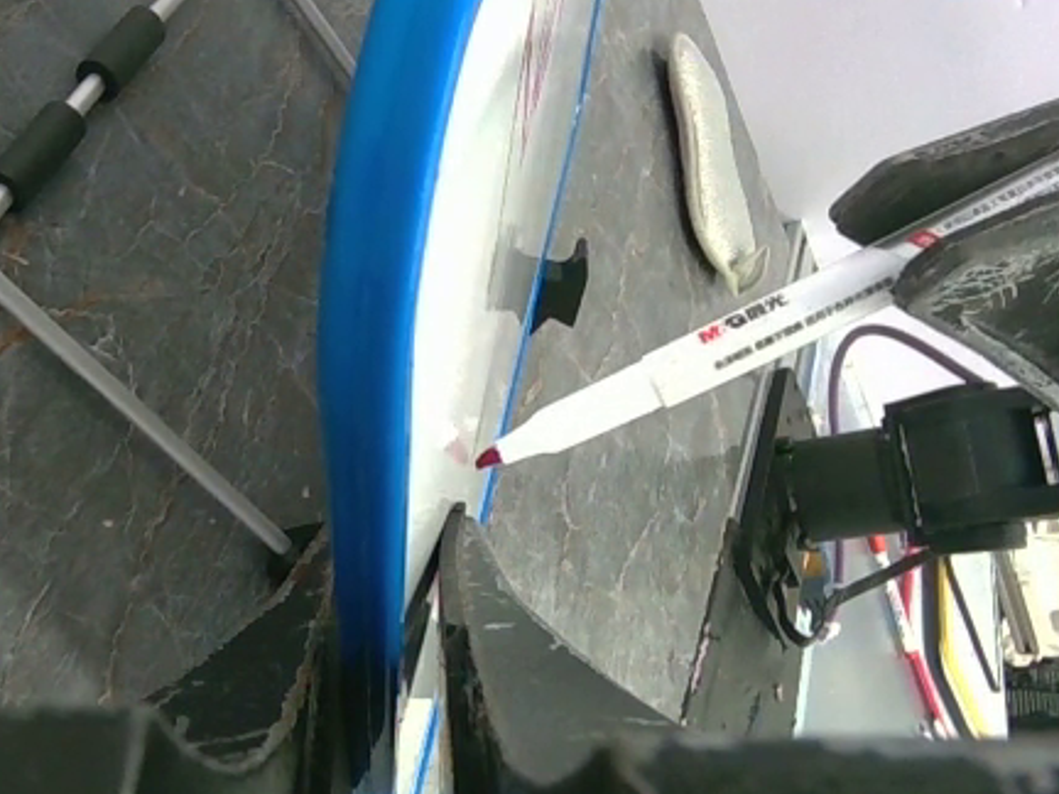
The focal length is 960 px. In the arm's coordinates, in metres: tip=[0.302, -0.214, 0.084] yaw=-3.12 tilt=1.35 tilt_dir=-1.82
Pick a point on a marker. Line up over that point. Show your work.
Marker: at (844, 292)
Spot straight below the gripper: (97, 600)
Offset right in the image ≈ 0.041 m
Offset up in the image ≈ 0.039 m
Image right, in the arm's axes = (cos(yaw), sin(yaw)) = (cos(-3.12), sin(-3.12)) = (-1.000, -0.022)
Image up, in the arm's axes = (-sin(yaw), cos(yaw)) = (0.022, -1.000)
Move = offset right * image right + offset up * image up = 0.041 * (-1.000, -0.022) + 0.039 * (0.022, -1.000) = (-0.040, -0.040) m
Target = tip + move = (0.302, -0.214) + (-0.040, -0.040) = (0.262, -0.254) m
Distance to move = sqrt((-0.040)^2 + (-0.040)^2) = 0.057 m
Lined up before moving (within 0.02 m)? 0.057 >= 0.02, so no
